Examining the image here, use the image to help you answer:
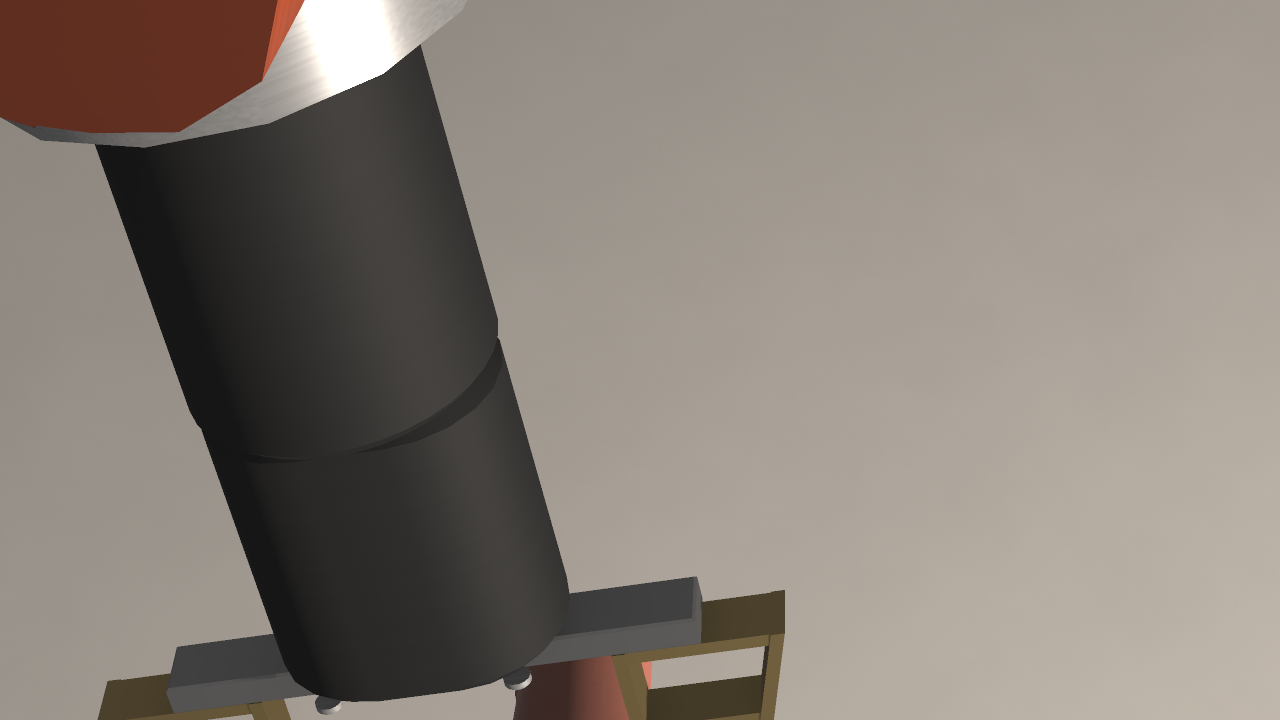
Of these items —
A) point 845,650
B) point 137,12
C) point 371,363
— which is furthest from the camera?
point 845,650

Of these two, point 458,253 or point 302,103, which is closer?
point 302,103

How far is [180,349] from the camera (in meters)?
0.526

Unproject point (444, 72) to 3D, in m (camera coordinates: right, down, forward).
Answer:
(-0.074, -0.108, 1.227)

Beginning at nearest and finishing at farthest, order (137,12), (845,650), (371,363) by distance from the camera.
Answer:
1. (137,12)
2. (371,363)
3. (845,650)

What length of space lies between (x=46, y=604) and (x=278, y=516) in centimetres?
58.4

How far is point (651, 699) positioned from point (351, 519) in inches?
3.11

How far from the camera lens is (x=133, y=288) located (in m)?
1.175

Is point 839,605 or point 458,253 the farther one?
point 839,605

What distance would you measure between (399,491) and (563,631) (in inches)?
2.04

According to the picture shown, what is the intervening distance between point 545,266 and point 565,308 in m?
0.020

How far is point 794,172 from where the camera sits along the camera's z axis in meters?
1.204

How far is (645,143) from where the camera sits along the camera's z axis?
3.971ft

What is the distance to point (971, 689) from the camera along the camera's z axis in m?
1.092

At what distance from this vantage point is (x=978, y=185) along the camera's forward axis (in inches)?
47.28

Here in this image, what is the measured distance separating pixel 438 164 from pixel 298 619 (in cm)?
9.0

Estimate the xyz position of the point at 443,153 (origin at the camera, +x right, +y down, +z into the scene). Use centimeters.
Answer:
(-3.1, -3.3, 52.1)

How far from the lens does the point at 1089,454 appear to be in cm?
114.1

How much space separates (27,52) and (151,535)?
66.9 centimetres

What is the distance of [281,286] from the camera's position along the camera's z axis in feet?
1.663

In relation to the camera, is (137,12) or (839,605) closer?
(137,12)

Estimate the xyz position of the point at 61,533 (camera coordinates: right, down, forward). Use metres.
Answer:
(-0.199, 0.060, 1.122)

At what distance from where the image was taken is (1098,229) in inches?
46.88
